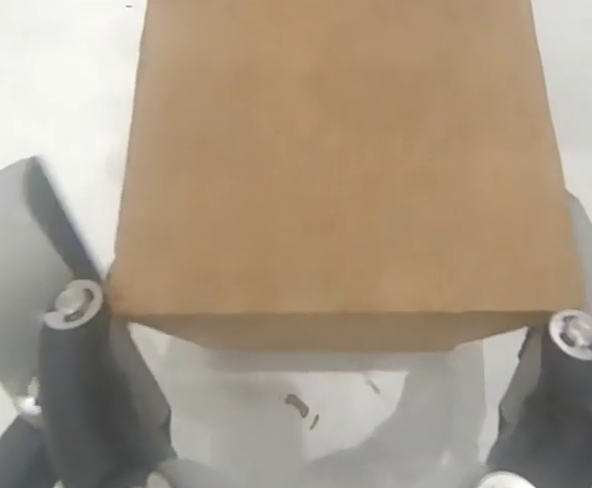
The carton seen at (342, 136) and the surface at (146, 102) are 3.8 cm apart.
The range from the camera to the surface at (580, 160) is 18.0 cm.
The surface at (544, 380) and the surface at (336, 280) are 3.7 cm apart.
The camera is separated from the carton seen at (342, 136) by 8.9 cm.
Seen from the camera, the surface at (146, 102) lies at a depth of 9.3 cm.
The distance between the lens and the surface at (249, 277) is 8.6 cm.
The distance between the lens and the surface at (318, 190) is 8.8 cm.
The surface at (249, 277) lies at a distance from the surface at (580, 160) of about 15.4 cm.
